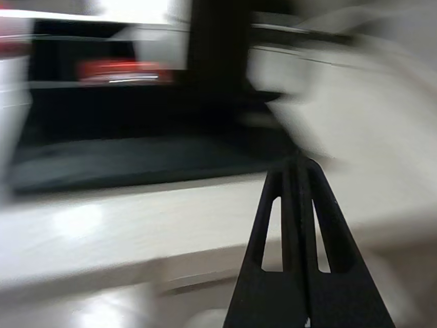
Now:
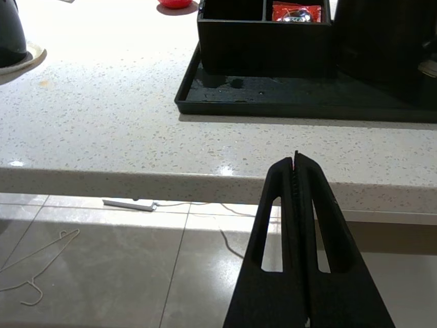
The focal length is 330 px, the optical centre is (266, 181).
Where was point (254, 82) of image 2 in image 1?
[91, 146]
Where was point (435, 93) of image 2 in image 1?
[270, 145]
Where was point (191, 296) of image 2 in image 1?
out of view
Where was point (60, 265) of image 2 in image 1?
out of view
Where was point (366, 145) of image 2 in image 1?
[213, 205]
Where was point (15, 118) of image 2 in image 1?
out of view
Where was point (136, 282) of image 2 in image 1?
out of view
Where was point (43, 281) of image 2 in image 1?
out of view
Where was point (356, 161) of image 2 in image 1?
[204, 225]
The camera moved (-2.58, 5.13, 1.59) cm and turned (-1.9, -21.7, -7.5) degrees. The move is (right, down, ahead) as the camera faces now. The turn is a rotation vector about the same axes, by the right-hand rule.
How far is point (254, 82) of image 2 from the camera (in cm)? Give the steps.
Match in image 1: (91, 146)
Lens distortion: small
Without the rotation = (91, 146) rotated by (1.9, 21.7, 7.5) degrees = (235, 127)
Shift in y = 127 - 82 = 45 px
Pixels from centre = 127 - 181 = -54 px
Depth = (focal length · move down - pixels from centre · move ahead) / shift = (330 · 5.13 - (-54) · 1.59) / 45 = (1692.9 - (-85.86)) / 45 = 1778.76 / 45 = 39.5 cm
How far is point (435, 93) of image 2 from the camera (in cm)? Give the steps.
Match in image 1: (270, 145)
Lens distortion: small
Without the rotation = (270, 145) rotated by (1.9, 21.7, 7.5) degrees = (408, 140)
Shift in y = 140 - 93 = 47 px
Pixels from centre = 140 - 181 = -41 px
Depth = (focal length · move down - pixels from centre · move ahead) / shift = (330 · 5.13 - (-41) · 1.59) / 47 = (1692.9 - (-65.19)) / 47 = 1758.09 / 47 = 37.4 cm
